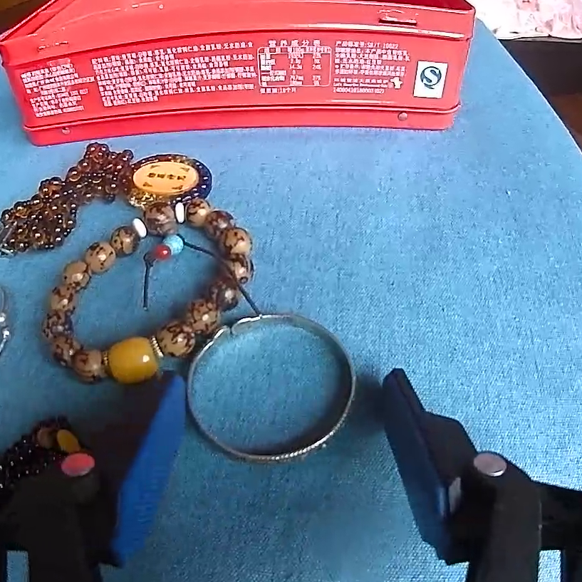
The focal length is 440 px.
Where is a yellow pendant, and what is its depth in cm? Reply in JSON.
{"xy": [134, 362], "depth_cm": 12.3}
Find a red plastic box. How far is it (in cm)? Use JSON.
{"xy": [273, 30], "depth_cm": 17.4}
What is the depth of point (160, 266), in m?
0.158
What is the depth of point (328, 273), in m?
0.154
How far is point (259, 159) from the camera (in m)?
0.198
